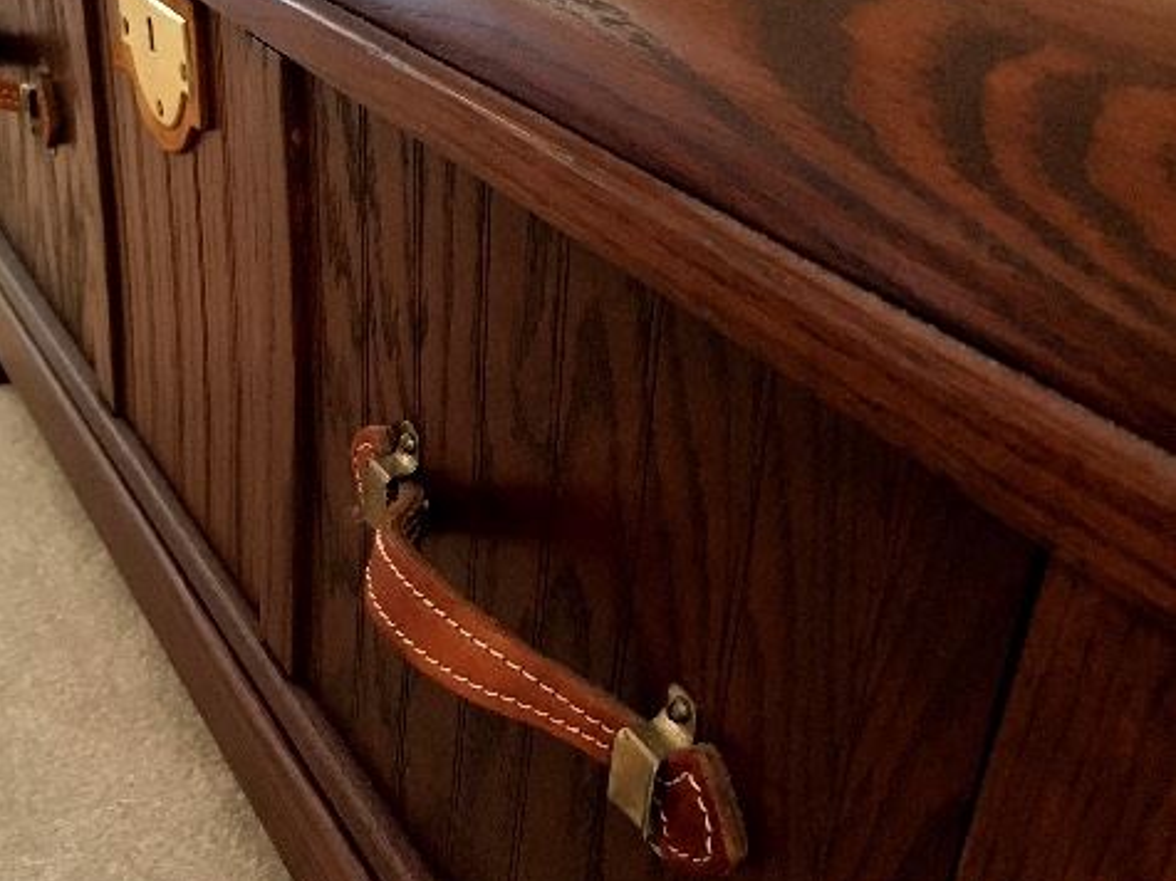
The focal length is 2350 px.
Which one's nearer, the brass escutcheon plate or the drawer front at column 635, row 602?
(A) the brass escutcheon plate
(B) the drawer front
B
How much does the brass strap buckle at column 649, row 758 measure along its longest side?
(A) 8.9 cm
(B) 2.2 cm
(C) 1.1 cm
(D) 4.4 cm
D
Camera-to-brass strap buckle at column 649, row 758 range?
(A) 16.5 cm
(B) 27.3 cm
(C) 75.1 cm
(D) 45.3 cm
C
